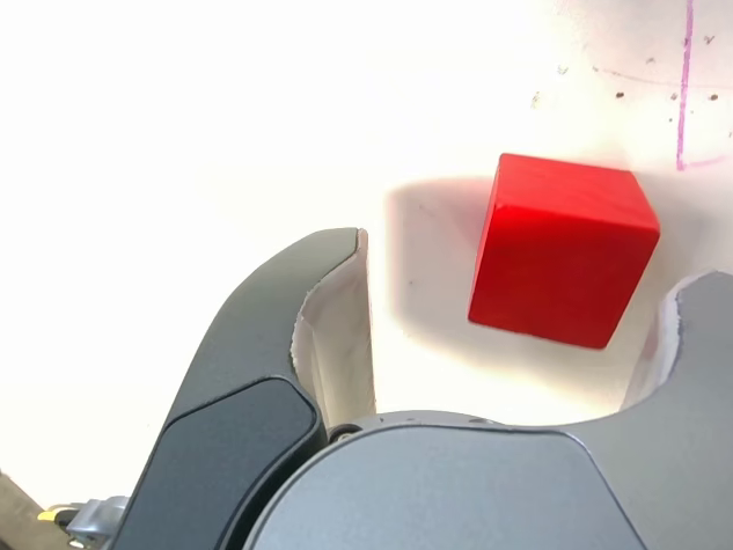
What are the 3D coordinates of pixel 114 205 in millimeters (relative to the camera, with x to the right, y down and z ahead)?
(-118, -33, 209)

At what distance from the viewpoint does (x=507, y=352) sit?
0.626 ft

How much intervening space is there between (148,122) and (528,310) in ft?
0.521

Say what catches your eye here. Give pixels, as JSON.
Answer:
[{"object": "red cube", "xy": [559, 250]}]

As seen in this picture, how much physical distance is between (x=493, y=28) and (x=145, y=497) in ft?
0.455

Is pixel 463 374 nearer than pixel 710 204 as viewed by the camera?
No

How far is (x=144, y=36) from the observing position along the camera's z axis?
159 millimetres

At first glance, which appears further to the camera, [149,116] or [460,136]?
[149,116]

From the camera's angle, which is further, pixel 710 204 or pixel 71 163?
pixel 71 163

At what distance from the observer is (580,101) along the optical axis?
133 mm

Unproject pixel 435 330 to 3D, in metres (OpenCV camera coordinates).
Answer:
(0.030, 0.024, 0.196)

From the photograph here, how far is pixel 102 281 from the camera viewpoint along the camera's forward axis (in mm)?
244

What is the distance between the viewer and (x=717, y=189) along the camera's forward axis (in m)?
0.135

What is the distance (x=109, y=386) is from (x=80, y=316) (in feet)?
0.201

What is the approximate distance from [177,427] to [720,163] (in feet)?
0.514

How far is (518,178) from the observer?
0.126 m

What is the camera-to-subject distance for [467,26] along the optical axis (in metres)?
0.130

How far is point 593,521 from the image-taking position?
50 mm
